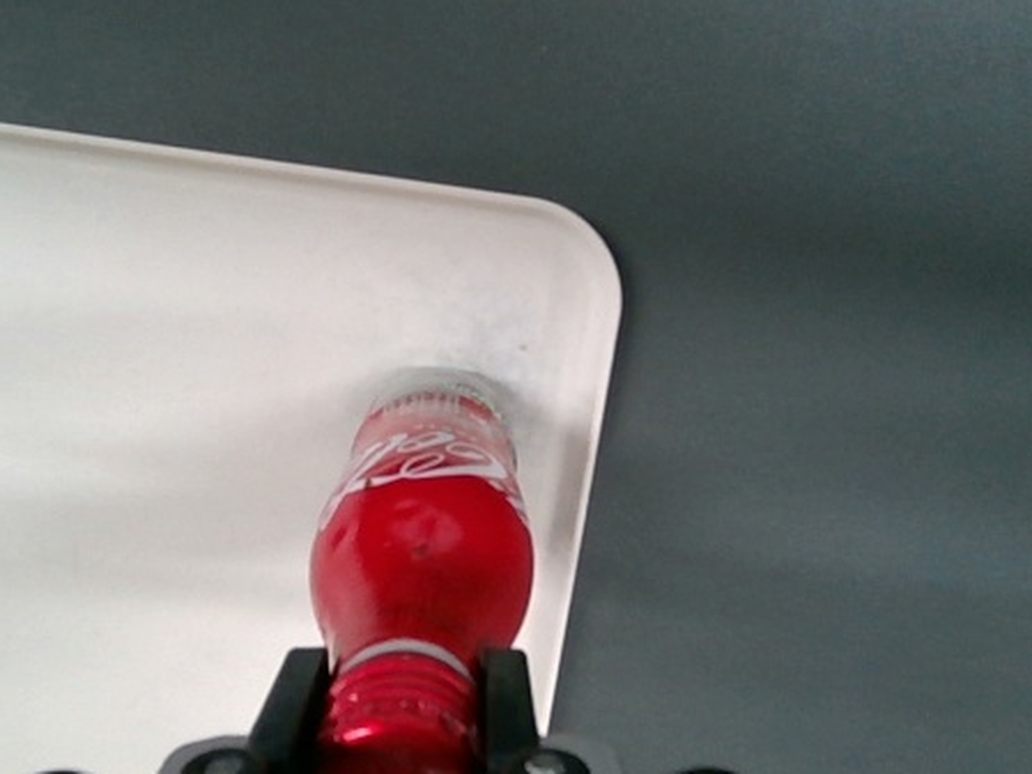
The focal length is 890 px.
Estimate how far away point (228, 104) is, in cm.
30.6
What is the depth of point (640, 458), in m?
0.320
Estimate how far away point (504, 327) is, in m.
0.314
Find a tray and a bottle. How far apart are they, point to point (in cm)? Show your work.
Tray: pixel (37, 382), depth ≈ 32.3 cm
Bottle: pixel (421, 554), depth ≈ 17.3 cm
Difference in the image plane ≈ 15.0 cm
Depth difference = 32.3 − 17.3 = 15.0 cm
Straight-line distance = √(difference in the image plane² + depth difference²) = √(15.0² + 15.0²) = 21.2 cm
